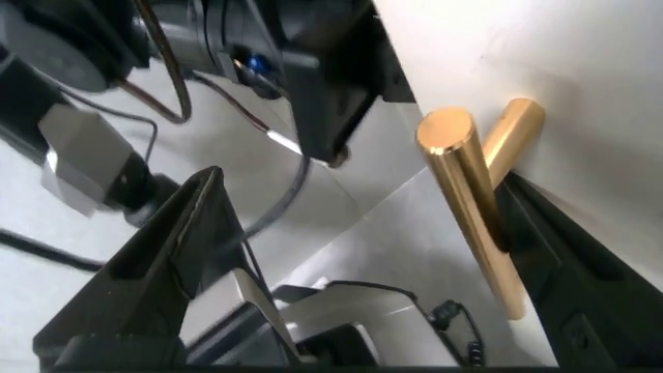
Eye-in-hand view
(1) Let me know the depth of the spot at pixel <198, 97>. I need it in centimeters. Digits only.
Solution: 63.0
